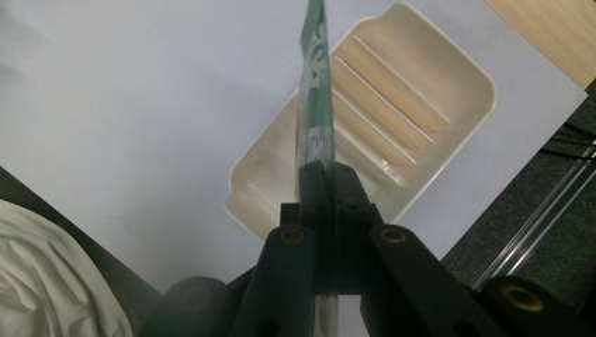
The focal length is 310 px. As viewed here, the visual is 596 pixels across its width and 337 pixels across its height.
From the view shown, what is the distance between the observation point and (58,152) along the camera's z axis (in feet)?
1.173

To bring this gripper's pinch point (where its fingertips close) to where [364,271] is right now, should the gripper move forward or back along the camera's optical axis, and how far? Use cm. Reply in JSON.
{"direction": "back", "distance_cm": 3.4}

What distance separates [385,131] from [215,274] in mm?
261

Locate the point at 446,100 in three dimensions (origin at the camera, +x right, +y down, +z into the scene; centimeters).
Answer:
(15.8, -7.2, 32.2)

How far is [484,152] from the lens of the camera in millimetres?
352

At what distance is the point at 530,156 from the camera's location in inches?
13.86

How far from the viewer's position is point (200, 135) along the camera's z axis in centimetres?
35.3

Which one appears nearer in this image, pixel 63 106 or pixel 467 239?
pixel 63 106

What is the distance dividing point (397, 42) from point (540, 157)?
1.015m

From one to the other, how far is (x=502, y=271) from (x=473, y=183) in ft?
3.073

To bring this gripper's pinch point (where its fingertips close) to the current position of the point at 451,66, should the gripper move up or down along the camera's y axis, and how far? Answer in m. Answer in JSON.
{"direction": "up", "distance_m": 0.100}

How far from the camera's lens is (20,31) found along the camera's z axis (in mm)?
345

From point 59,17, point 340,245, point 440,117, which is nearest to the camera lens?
point 340,245

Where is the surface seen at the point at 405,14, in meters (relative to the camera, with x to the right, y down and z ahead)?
(0.094, -0.133, 0.264)

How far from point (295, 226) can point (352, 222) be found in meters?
0.015

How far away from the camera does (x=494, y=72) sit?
0.345 m

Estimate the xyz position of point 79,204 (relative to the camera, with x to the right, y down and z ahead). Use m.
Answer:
(-0.261, 0.043, 0.363)

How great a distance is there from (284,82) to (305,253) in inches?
11.92

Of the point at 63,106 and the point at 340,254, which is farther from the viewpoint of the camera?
the point at 63,106

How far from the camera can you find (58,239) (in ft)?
1.515

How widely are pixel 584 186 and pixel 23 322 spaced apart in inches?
57.81

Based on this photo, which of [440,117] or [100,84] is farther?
[100,84]

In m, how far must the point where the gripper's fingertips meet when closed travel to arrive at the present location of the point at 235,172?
0.214

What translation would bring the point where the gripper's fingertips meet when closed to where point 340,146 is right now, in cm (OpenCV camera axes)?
(4.0, -3.0, 23.1)

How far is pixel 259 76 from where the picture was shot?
0.346m

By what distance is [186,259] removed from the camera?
368 millimetres

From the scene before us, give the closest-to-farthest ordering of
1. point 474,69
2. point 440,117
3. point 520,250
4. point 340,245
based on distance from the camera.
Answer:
point 340,245 → point 474,69 → point 440,117 → point 520,250
